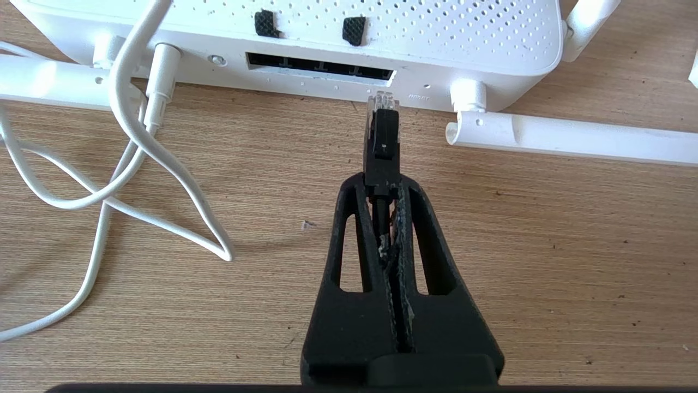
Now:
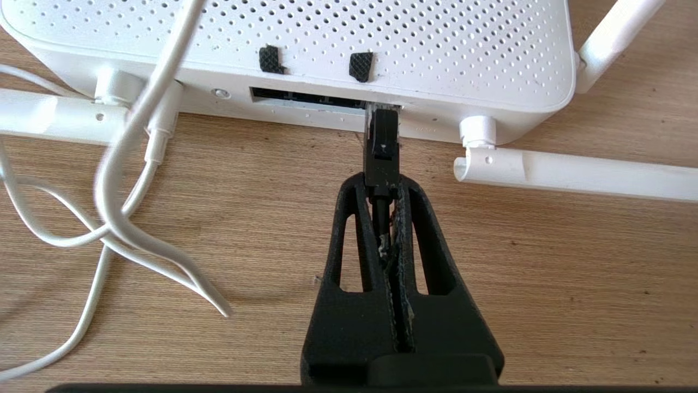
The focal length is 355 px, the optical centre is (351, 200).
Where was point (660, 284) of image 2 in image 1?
[638, 234]
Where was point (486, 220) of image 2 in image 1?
[471, 171]
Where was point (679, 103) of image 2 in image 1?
[659, 65]
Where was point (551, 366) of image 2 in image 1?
[534, 309]
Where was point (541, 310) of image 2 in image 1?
[525, 257]
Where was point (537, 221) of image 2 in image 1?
[521, 173]
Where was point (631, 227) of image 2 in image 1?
[612, 180]
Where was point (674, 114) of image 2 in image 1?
[654, 75]
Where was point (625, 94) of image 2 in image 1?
[607, 55]
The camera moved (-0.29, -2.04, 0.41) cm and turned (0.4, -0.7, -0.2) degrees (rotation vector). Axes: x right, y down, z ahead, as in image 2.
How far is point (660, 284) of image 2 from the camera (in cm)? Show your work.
In image 1: (638, 234)
Lens distortion: small
Corrected for the turn = (638, 234) rotated by (-0.4, 0.7, 0.2) degrees = (645, 238)
Shift in y = 238 − 284 = -46 px
Pixels from centre = 238 − 200 = 38 px
Depth = (focal length × move down − pixels from centre × move ahead) / shift = (355 × (-2.04) − 38 × 0.41) / (-46) = (-724.2 − 15.58) / (-46) = -739.78 / (-46) = 16.1 cm
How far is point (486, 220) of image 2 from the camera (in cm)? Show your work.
In image 1: (471, 171)
Lens distortion: small
Corrected for the turn = (471, 171) rotated by (-0.4, 0.7, 0.2) degrees = (476, 174)
Shift in y = 174 − 220 = -46 px
Pixels from centre = 174 − 200 = -26 px
Depth = (focal length × move down − pixels from centre × move ahead) / shift = (355 × (-2.04) − (-26) × 0.41) / (-46) = (-724.2 − (-10.66)) / (-46) = -713.54 / (-46) = 15.5 cm
